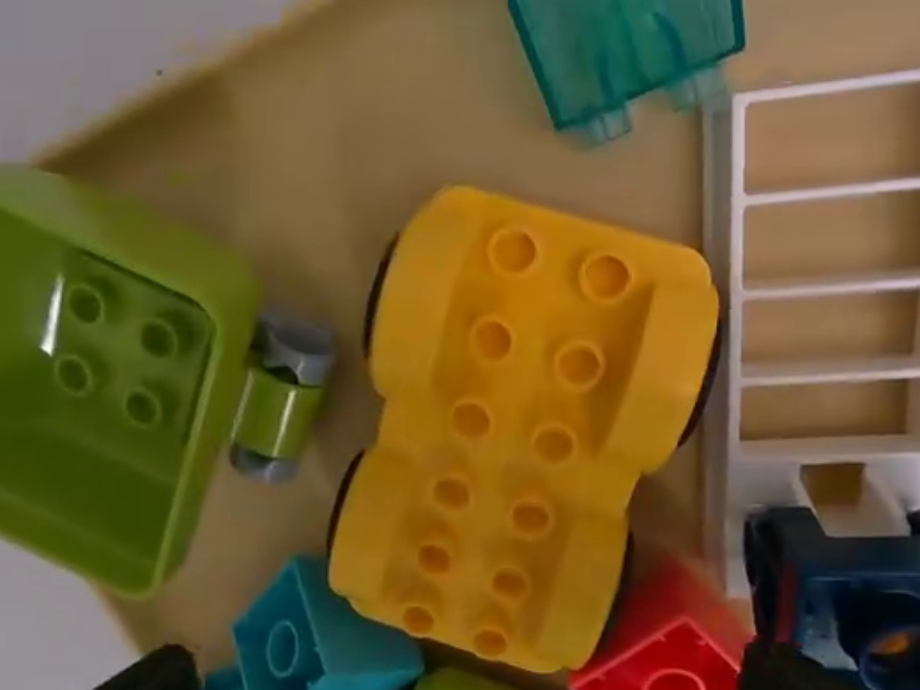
Q1. Measuring horizontal pixel position from the image's left edge, is the dark blue block at pixel (901, 618) nearer to that edge than the red block at pixel (664, 666)?
A1. no

Q2. Suppose the picture were reflected as in a mirror. Where would the gripper sit relative to the green bin block at pixel (62, 370), right or left?
A2. left

Q3. If the red block at pixel (664, 666) must end up exactly halfway across the photo, which way does it travel, left or right?
A3. left

Q4. If I drag the dark blue block at pixel (901, 618) straight away from the green bin block at pixel (62, 370), which way does it move in the image, left or right?
A4. right

